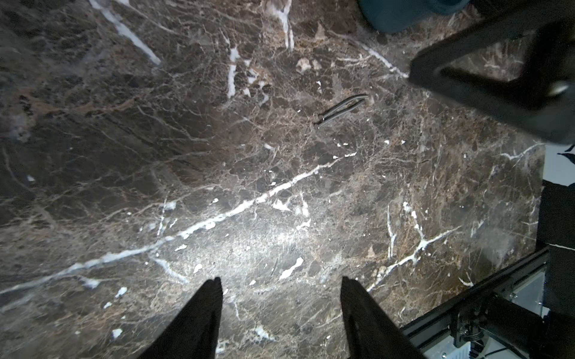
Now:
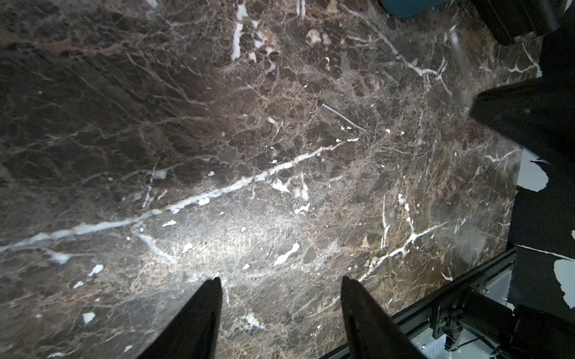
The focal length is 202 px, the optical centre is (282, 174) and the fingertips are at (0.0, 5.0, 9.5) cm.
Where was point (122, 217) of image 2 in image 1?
[141, 245]
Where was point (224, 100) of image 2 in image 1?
[223, 134]
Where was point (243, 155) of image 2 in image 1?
[243, 181]
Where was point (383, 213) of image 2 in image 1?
[388, 222]
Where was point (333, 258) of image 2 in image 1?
[338, 269]
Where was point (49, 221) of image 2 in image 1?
[82, 253]
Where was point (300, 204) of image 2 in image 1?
[301, 221]
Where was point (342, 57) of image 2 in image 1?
[333, 78]
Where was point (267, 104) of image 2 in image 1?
[263, 132]
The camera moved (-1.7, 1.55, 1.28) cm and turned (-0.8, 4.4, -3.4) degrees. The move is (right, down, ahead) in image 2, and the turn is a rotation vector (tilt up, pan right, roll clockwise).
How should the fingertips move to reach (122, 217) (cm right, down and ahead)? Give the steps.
Match in image 1: (141, 245)
Lens distortion: small, but non-square pixels can throw off triangulation
Depth ~ 13.6 cm
Right of the camera ~ -10.7 cm
Down from the camera ~ 2.7 cm
Offset = (right, down, depth) - fingertips = (-10.7, 2.7, 13.6) - (0.0, 5.0, 9.5) = (-10.7, -2.3, 4.1) cm
Between the fingers? no
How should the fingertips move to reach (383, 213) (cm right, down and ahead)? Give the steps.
Match in image 1: (388, 222)
Lens distortion: small
Corrected for the turn = (388, 222) rotated by (0.8, -4.4, 3.4) degrees = (366, 223)
Shift in x = 366 - 383 = -17 px
Pixels from centre = 366 - 282 = 84 px
Depth = (focal length * move right - pixels from centre * move ahead) / shift = (202 * (-1.7) - 84 * 1.28) / (-17) = (-343.4 - 107.52) / (-17) = -450.92 / (-17) = 26.5 cm
Right of the camera ~ 13.2 cm
Down from the camera ~ 4.7 cm
Offset = (right, down, depth) - fingertips = (13.2, 4.7, 26.5) - (0.0, 5.0, 9.5) = (13.2, -0.3, 17.0) cm
Between the fingers? no
